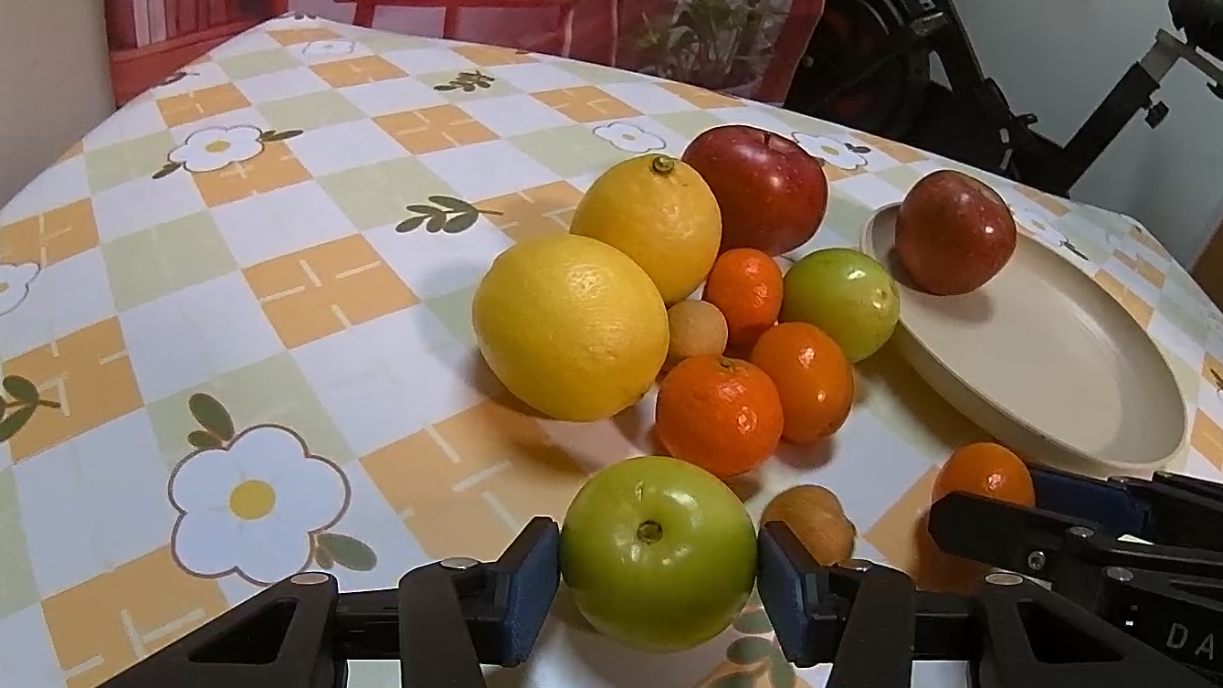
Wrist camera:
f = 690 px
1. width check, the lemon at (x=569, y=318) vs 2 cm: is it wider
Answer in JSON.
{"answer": true}
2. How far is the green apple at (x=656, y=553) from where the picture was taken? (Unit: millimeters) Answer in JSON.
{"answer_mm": 137}
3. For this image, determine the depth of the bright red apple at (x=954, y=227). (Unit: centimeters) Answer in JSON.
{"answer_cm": 29.8}
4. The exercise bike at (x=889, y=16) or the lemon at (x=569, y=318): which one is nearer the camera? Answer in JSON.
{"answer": "lemon"}
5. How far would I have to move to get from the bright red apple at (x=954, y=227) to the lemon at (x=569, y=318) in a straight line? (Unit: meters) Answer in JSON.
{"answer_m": 0.207}
